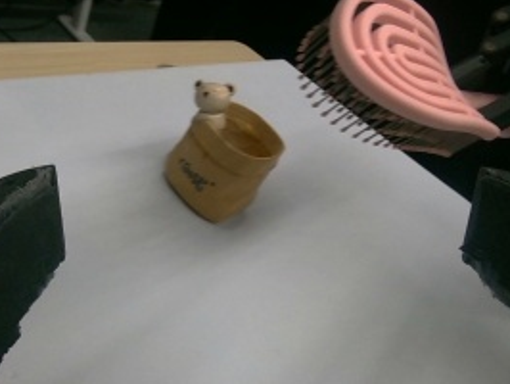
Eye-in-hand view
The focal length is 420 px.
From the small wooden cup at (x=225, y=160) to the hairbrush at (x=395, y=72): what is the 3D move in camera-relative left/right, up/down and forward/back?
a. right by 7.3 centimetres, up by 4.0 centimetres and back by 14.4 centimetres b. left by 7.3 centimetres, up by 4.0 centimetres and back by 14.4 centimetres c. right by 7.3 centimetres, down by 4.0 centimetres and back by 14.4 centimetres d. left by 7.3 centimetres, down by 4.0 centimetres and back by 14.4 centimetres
a. right by 7.3 centimetres, up by 4.0 centimetres and back by 14.4 centimetres
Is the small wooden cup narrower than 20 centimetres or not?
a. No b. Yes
b. Yes
